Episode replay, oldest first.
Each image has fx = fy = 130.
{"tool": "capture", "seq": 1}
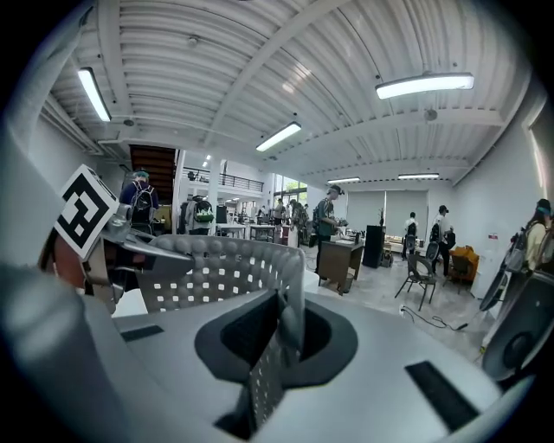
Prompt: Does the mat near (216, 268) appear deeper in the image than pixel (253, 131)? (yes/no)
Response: no

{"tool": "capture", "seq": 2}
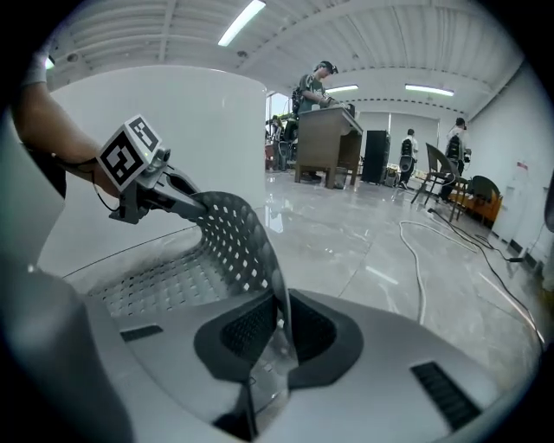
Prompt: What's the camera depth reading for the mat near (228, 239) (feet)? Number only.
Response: 0.7

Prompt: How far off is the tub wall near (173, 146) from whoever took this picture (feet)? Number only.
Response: 1.0

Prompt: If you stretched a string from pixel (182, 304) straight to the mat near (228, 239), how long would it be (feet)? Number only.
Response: 0.5

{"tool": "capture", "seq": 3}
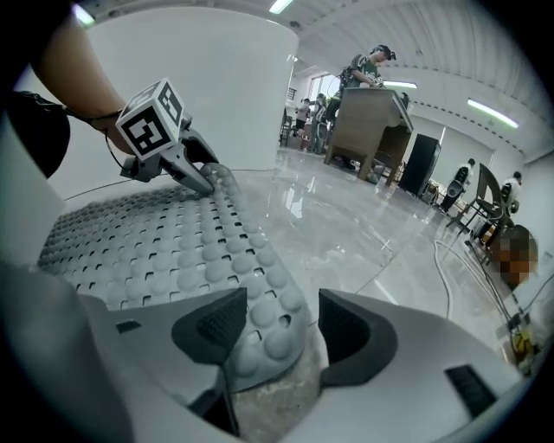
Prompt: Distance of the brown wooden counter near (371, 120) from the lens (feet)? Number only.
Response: 2.3

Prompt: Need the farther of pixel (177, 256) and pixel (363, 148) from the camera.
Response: pixel (363, 148)

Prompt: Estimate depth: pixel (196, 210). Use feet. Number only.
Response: 0.6

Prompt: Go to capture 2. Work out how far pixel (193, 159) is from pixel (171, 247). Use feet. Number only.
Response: 0.9

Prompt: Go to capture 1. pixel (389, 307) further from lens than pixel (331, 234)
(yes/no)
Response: no

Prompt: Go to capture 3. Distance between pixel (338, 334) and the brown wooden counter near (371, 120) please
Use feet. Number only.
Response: 4.0

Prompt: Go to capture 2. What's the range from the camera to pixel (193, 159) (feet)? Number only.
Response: 1.2

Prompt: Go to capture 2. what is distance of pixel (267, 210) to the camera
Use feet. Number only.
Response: 1.9

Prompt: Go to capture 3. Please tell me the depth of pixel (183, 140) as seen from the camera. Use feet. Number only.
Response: 0.6

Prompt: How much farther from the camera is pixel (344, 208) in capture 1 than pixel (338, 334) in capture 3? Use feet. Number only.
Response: 15.2

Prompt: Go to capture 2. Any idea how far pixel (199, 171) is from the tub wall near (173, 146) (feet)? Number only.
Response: 0.4

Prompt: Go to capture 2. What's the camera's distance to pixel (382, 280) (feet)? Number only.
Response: 0.8

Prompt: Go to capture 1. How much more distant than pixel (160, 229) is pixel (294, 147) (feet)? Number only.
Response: 2.0

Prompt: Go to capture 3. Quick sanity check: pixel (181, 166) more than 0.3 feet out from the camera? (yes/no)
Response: yes

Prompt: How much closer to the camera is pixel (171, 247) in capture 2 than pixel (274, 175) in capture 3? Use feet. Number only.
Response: 0.5

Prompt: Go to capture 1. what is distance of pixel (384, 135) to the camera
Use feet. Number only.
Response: 6.1

